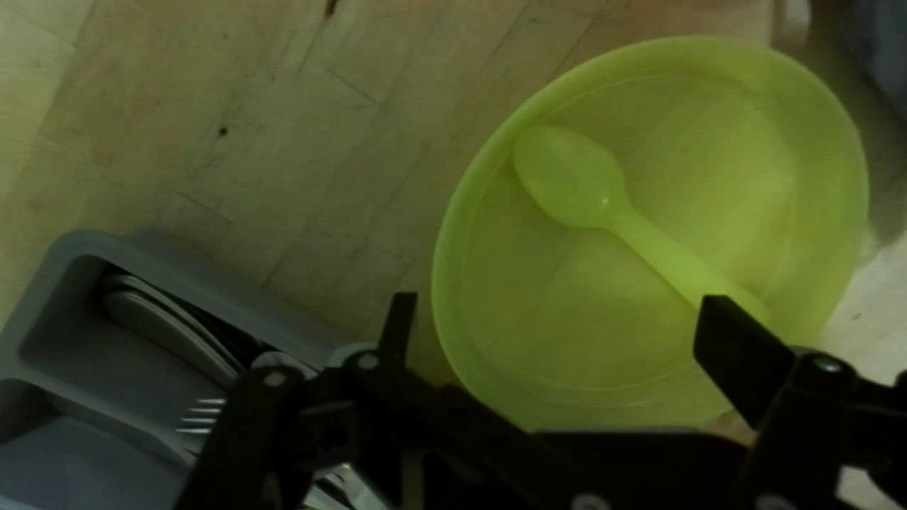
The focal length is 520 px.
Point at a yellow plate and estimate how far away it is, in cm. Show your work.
Position in the image: (743, 156)
Opposite edges: (438, 235), (866, 230)
Size in pixels = sqrt((866 - 438)**2 + (235 - 230)**2) = 428 px
Physical size ~ 19.3 cm
Depth = focal length * physical size / size in pixels = 520 * 19.3 / 428 = 23.4 cm
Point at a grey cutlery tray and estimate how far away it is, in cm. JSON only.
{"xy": [220, 291], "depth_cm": 17.8}
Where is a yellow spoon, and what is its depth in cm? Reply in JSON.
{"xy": [631, 223], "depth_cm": 22.9}
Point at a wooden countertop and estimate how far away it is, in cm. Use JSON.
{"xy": [318, 142], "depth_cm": 19.8}
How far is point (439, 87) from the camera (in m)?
0.195
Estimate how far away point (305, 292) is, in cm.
22.4
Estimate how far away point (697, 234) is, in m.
0.236
